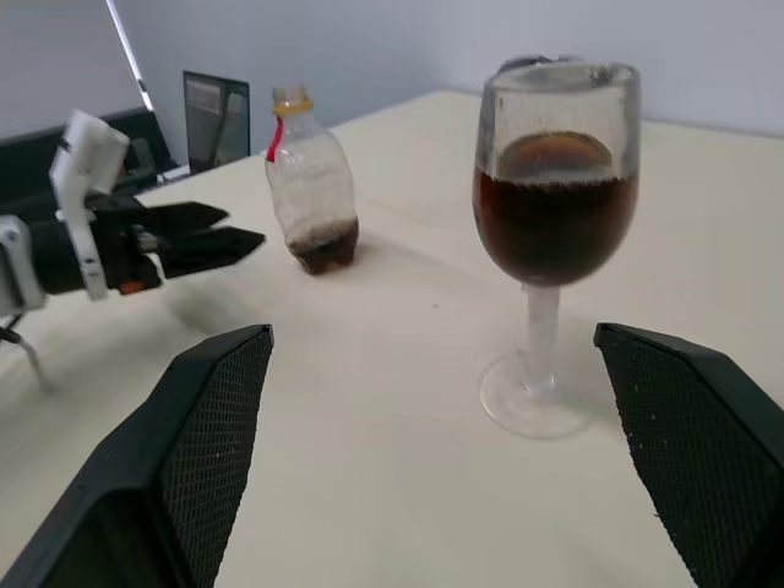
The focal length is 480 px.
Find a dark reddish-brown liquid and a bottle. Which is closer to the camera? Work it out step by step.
Dark reddish-brown liquid: pixel (551, 232), depth ≈ 19.5 cm
Bottle: pixel (309, 174), depth ≈ 38.6 cm
Comparison: 19.5 < 38.6
Closer to the camera: dark reddish-brown liquid
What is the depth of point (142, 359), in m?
0.365
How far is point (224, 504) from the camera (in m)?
0.074
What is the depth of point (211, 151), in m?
0.923
